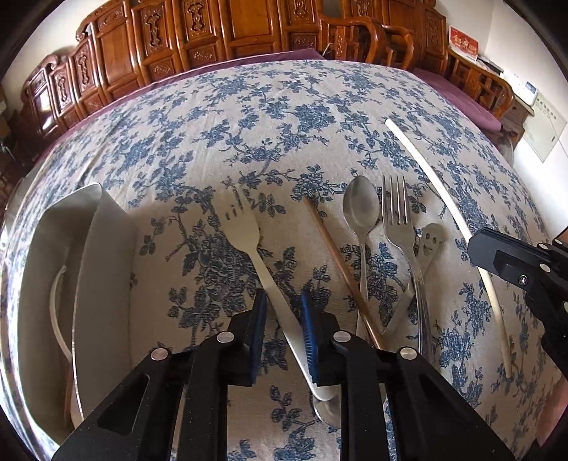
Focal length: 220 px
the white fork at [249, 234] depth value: 15.5 centimetres
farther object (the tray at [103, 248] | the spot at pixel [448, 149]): the spot at pixel [448, 149]
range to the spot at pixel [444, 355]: 10.5 centimetres
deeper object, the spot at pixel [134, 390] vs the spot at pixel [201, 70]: the spot at pixel [201, 70]
